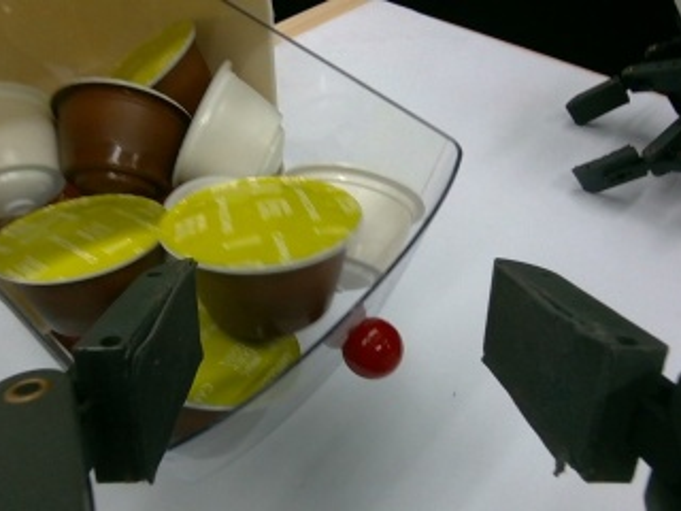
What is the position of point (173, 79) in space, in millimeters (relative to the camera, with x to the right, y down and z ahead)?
(-62, -65, 166)

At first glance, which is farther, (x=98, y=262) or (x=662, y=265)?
(x=662, y=265)

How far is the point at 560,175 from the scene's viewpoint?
364 mm

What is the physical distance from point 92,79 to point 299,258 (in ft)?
0.319

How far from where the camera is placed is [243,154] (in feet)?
0.532

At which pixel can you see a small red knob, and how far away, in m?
(373,348), 0.125 m

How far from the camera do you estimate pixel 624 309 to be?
285 mm

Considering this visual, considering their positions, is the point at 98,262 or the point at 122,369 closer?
the point at 122,369

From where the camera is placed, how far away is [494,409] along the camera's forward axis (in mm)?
244

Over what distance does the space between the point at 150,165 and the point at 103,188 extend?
18 millimetres

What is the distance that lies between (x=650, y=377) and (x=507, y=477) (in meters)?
0.181

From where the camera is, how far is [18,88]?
15.0 cm

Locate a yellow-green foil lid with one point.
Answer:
[262,226]

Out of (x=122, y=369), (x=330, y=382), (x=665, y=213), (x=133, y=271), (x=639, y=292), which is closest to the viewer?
(x=122, y=369)

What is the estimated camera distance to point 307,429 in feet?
0.769

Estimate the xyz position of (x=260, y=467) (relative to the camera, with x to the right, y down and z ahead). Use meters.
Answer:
(-0.039, 0.103, 0.222)

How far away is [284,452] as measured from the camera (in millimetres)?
227

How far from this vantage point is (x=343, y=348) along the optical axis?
129 mm

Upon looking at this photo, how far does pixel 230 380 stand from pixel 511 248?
250mm
